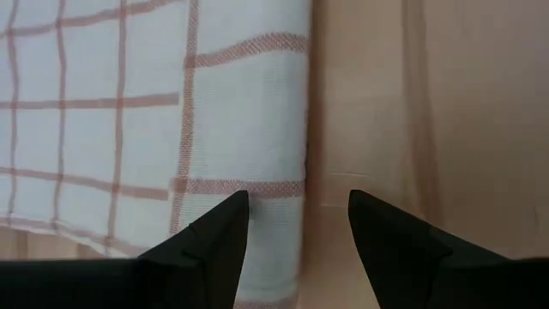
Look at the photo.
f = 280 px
What's the camera depth reading for the point at column 298, row 91? (Unit: centimeters) Number only.
Answer: 11.5
What's the camera depth reading for the point at column 505, row 201? (Unit: centimeters) Number only.
Answer: 9.5
What's the camera depth reading for the point at column 405, row 115? (Unit: centimeters) Number only.
Answer: 10.8
